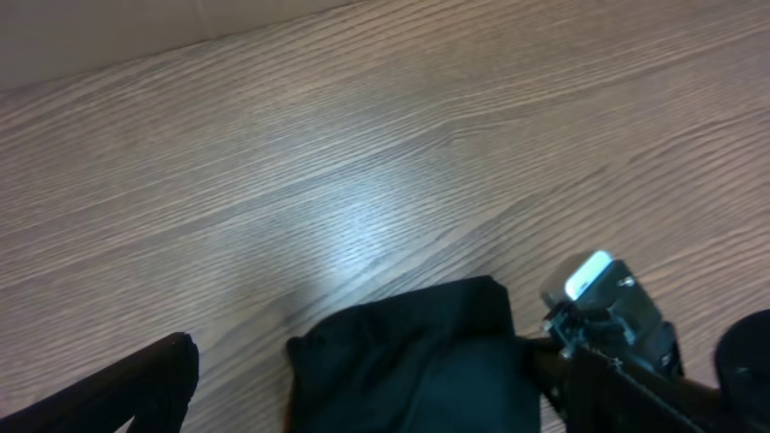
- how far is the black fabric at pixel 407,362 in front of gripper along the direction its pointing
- 16.0 cm
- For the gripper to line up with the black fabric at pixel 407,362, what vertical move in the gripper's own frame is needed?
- Down 17.0 cm
